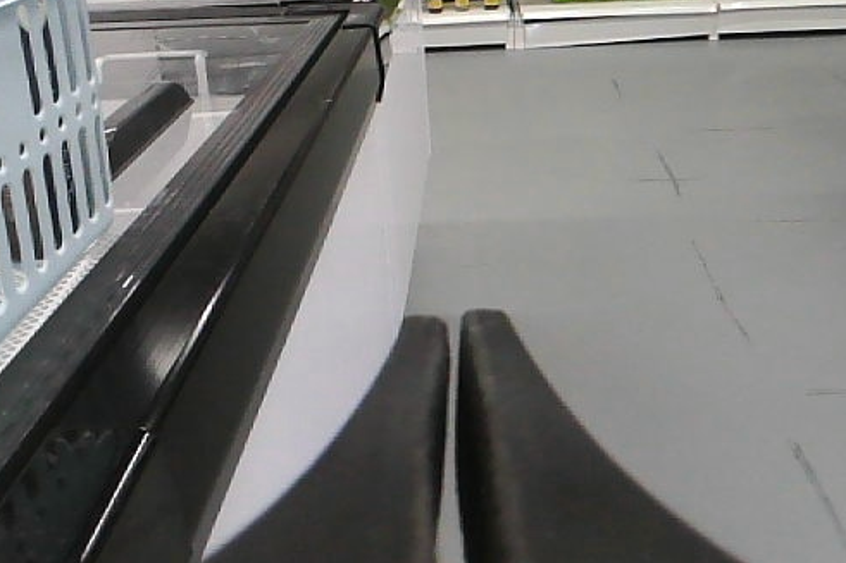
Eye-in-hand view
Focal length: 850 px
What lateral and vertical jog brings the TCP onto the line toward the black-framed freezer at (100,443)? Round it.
left: 11 centimeters, then down: 12 centimeters

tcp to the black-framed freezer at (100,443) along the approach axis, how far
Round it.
13 centimeters

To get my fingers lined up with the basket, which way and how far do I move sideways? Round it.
left: 17 centimeters

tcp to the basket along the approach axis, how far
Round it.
21 centimeters

